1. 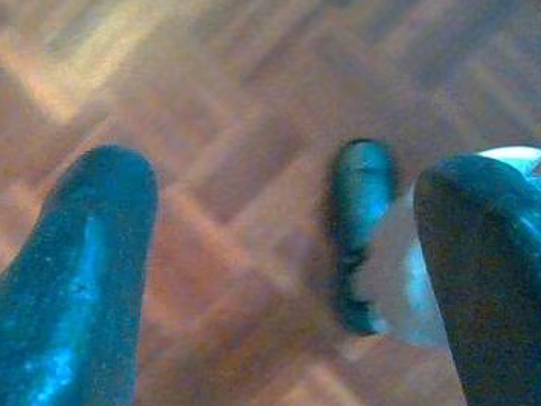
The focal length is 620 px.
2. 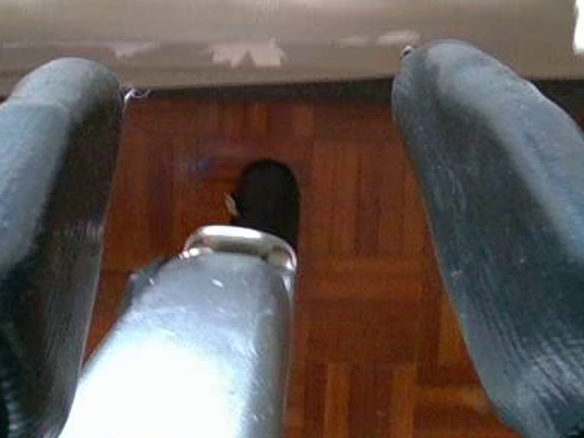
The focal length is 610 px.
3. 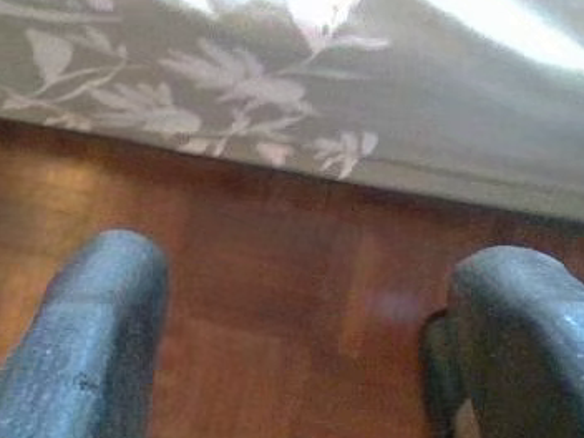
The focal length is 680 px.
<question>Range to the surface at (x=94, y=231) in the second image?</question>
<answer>76 mm.</answer>
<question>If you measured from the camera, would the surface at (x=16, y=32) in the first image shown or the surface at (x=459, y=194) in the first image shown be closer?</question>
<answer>The surface at (x=459, y=194) in the first image shown.</answer>
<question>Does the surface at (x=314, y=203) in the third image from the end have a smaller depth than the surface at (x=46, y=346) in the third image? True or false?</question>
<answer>False.</answer>
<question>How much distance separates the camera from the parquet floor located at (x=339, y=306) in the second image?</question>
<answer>746 mm.</answer>
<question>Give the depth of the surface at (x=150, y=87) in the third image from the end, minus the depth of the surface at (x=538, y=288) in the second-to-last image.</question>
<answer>590 mm.</answer>
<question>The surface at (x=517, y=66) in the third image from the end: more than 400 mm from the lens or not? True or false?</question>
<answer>True.</answer>
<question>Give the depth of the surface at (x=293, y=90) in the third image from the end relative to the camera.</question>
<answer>649 mm.</answer>
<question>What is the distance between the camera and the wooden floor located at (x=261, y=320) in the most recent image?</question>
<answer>682 mm.</answer>
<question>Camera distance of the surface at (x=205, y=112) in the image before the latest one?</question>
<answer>675 mm.</answer>
